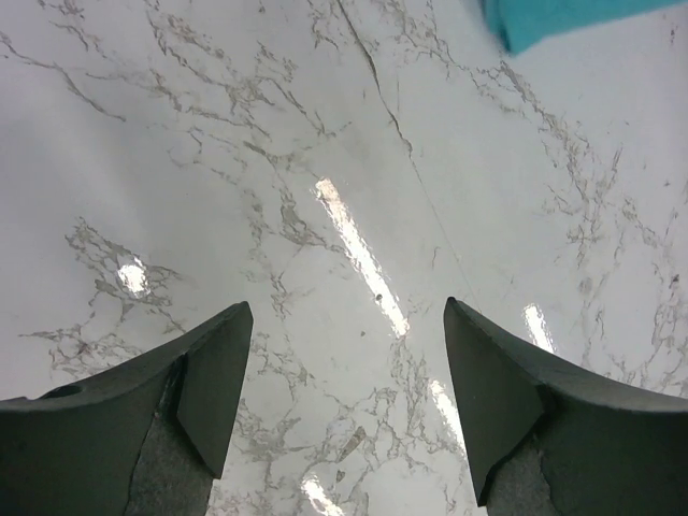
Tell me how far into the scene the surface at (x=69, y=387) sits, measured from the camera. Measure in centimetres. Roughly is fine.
8 centimetres
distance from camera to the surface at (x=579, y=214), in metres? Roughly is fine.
0.28 metres
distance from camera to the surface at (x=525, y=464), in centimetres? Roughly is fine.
8 centimetres
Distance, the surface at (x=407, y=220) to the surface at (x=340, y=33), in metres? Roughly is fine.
0.10 metres
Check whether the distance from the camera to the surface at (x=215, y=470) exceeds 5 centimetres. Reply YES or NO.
YES
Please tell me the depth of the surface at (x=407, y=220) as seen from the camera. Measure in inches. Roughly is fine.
9 inches
